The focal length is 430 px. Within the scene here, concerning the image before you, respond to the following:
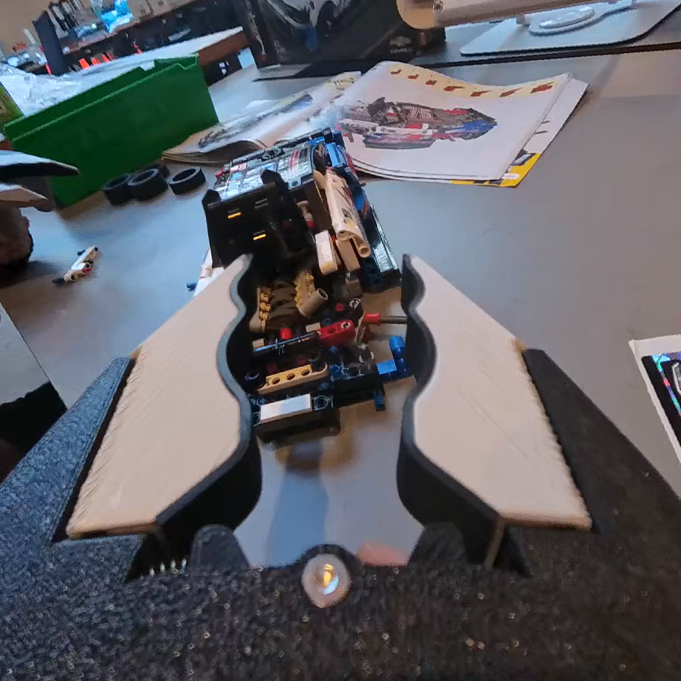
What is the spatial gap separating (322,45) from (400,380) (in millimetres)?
766

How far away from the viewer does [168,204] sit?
1.601 ft

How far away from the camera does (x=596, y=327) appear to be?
21.4 cm

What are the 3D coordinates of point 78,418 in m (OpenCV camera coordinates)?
(-0.047, 0.013, 0.078)

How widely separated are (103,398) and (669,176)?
33.9cm

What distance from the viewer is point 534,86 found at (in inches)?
16.49

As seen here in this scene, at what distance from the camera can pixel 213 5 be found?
116.42 inches

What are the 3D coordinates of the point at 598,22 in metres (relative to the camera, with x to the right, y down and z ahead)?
(0.308, -0.386, 0.493)

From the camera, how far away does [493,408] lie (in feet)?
0.27

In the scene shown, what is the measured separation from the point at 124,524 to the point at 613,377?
19.9cm

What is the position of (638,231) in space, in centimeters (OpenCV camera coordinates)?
(17.1, -6.6, 24.9)

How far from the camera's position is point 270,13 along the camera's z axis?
2.547 ft

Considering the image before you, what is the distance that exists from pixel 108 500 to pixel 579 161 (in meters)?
0.36

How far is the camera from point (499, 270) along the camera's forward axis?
10.19 inches

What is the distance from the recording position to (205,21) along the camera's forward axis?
3.16 m

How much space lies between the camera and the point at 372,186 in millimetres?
379
